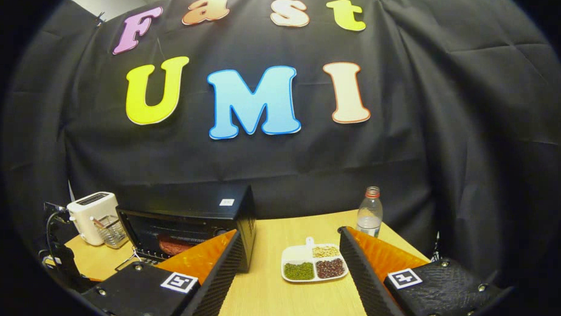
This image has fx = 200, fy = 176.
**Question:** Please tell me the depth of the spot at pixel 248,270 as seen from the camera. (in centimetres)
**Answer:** ~38.9 centimetres.

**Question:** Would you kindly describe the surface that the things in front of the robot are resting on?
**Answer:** They are resting on a light, wood-coloured tabletop.

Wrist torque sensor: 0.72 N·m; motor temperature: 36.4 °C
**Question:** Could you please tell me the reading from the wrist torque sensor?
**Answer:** The wrist torque sensor reads 0.72 N·m.

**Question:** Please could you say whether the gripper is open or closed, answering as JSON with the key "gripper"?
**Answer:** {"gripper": "open"}

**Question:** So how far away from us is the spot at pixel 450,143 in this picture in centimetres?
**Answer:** ~57.1 centimetres.

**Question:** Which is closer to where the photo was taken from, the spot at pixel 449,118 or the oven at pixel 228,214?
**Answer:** The oven at pixel 228,214.

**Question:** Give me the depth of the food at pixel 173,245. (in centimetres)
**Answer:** ~36.9 centimetres.

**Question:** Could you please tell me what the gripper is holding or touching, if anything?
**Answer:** The gripper does not appear to be holding or touching anything.

